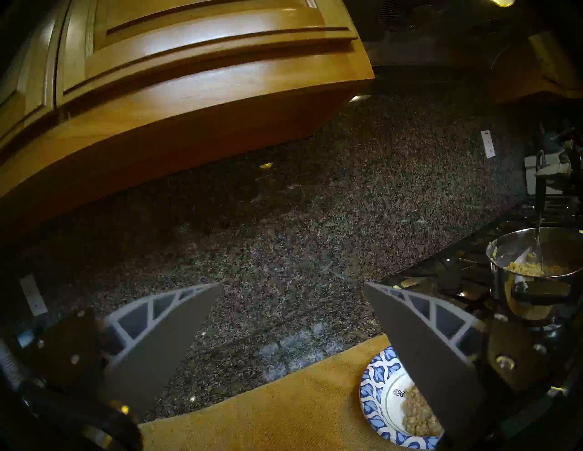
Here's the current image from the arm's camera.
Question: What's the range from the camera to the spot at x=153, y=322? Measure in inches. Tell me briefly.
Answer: It's roughly 2.9 inches from the lens.

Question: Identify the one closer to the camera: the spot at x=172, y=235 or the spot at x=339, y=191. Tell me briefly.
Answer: Going with the spot at x=172, y=235.

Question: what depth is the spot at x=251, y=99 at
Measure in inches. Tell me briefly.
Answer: That's 10.7 inches.

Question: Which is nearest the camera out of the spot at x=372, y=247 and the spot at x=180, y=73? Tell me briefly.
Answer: The spot at x=180, y=73 is in front.

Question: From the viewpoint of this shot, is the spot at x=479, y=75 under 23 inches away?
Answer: no

